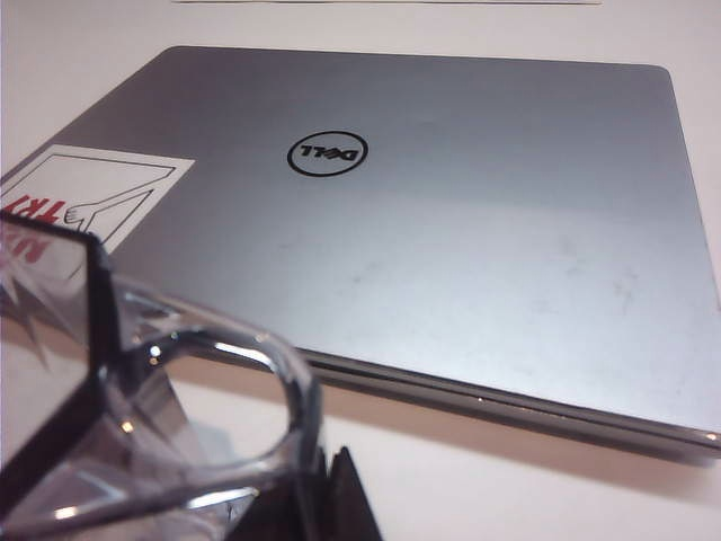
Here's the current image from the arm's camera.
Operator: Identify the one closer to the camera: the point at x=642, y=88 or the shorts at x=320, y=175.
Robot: no shorts in this image
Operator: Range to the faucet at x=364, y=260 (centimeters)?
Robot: not in the image
